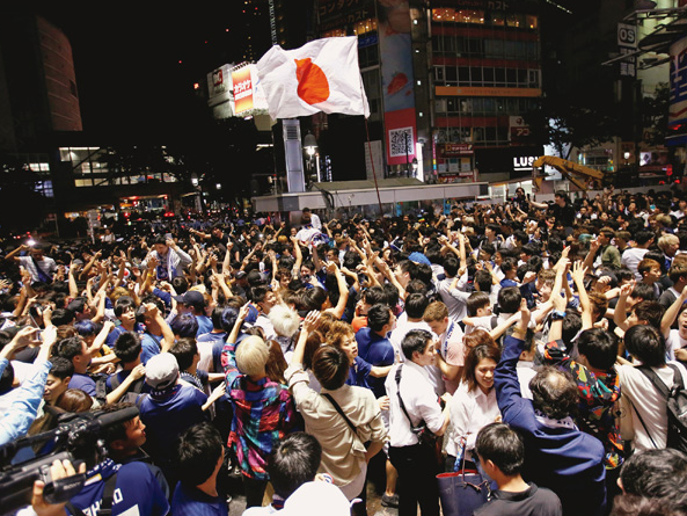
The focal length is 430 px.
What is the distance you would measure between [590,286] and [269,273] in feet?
17.4

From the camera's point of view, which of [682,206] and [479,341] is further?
[682,206]

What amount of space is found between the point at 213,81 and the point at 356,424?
56.3m

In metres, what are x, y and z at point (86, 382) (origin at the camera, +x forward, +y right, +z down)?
(3.82, -2.15, 1.04)

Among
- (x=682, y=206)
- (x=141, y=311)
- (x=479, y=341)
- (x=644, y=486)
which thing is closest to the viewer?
(x=644, y=486)

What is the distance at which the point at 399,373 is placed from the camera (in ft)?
9.97

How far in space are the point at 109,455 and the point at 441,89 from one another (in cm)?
3980

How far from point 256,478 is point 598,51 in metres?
53.1

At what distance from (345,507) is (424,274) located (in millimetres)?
4378

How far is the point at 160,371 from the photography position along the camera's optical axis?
302cm

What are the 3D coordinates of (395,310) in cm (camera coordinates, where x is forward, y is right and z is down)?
(497, 61, 60)

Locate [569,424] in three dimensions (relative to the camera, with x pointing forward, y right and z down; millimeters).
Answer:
(2268, 1214, 893)

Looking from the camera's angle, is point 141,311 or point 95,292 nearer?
point 141,311

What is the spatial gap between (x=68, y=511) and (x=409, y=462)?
77.8 inches

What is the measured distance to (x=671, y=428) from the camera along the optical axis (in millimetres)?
2447

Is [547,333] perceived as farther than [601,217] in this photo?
No

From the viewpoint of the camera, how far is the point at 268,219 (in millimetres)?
22221

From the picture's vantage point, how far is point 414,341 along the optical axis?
297 centimetres

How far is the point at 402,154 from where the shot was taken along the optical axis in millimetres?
37937

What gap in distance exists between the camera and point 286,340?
4.24 metres

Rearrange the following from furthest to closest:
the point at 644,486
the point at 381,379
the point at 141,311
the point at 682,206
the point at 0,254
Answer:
the point at 0,254 → the point at 682,206 → the point at 141,311 → the point at 381,379 → the point at 644,486

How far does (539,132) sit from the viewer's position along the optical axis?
38370mm

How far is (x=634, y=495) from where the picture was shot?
1.58m
